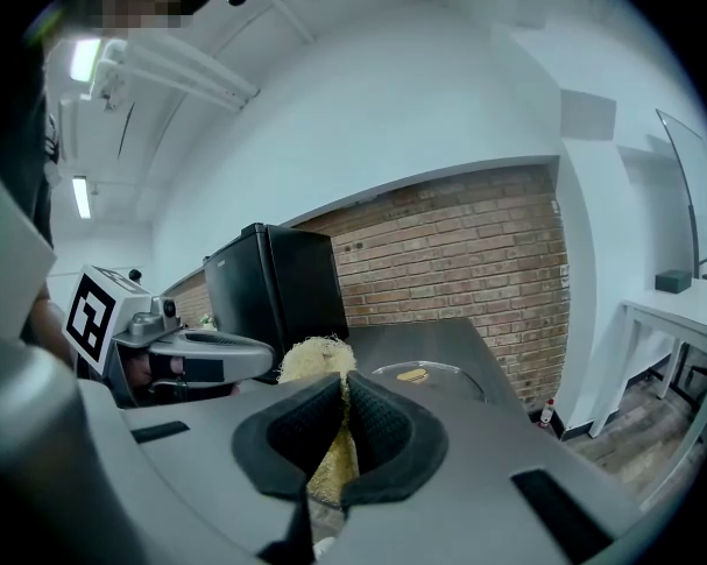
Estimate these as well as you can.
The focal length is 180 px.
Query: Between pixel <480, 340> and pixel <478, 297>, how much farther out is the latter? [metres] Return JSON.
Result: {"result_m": 0.227}
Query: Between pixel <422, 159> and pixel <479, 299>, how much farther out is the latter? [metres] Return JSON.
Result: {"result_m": 0.104}
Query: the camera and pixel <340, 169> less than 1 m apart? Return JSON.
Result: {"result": true}
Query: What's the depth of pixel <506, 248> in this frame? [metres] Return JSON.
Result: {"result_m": 0.682}
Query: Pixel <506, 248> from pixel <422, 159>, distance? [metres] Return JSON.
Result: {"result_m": 0.563}
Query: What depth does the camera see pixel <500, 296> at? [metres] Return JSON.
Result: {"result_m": 0.714}
